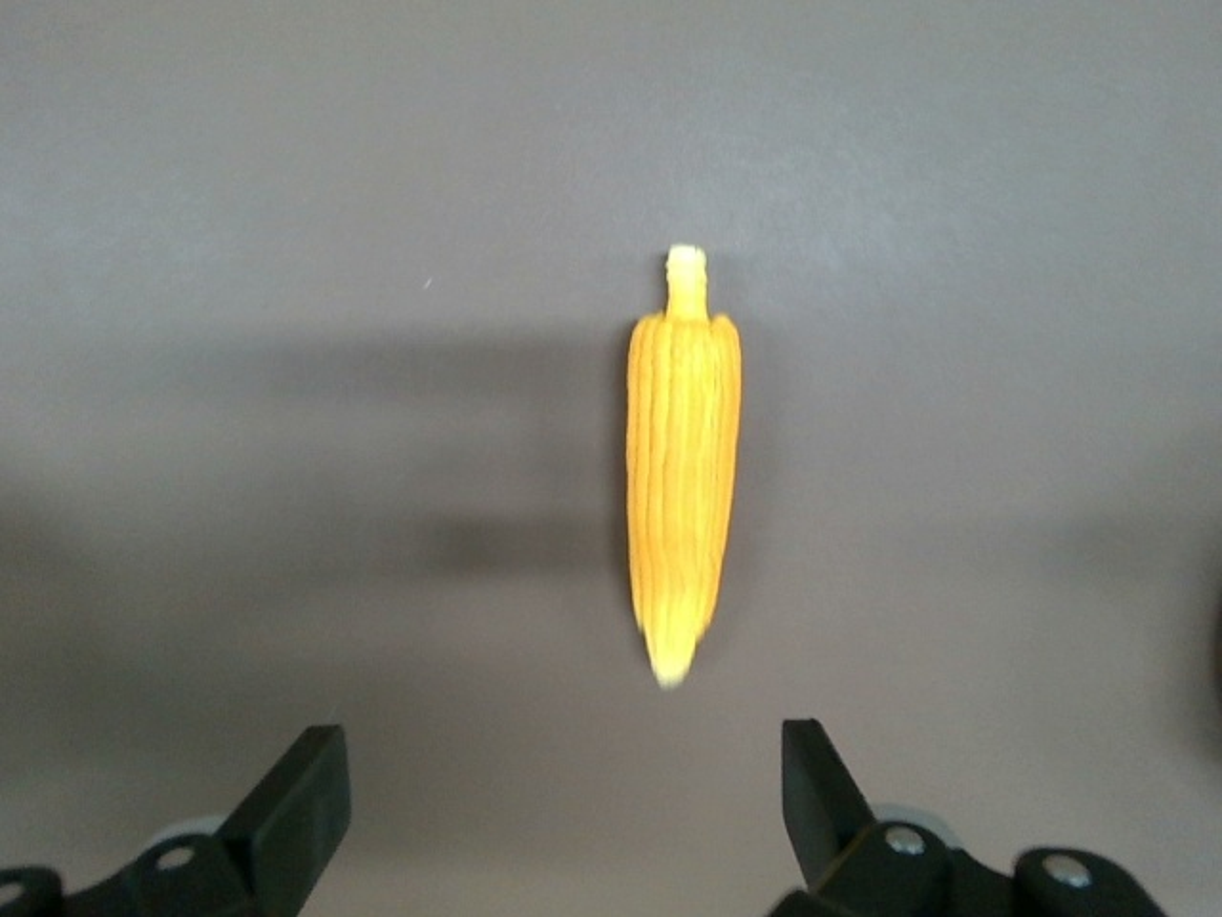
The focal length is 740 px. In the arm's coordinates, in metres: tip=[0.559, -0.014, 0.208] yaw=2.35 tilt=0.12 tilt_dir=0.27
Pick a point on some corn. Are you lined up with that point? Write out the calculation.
Corn: at (684, 358)
Going straight down, the gripper lands at: (614, 491)
Error right in the picture ≈ 0.031 m
Error up in the picture ≈ 0.069 m
Picture right, in the arm's axes = (cos(yaw), sin(yaw)) = (cos(2.35), sin(2.35)) = (-0.703, 0.711)
Picture up, in the arm's axes = (-sin(yaw), cos(yaw)) = (-0.711, -0.703)
Move = error right × picture right + error up × picture up = 0.031 × (-0.703, 0.711) + 0.069 × (-0.711, -0.703) = (-0.071, -0.026) m
Goal = tip + move = (0.559, -0.014) + (-0.071, -0.026) = (0.488, -0.040) m
Length of the move = √((-0.071)² + (-0.026)²) = 0.076 m
Lined up (within 0.02 m)? 0.076 ≥ 0.02, so no
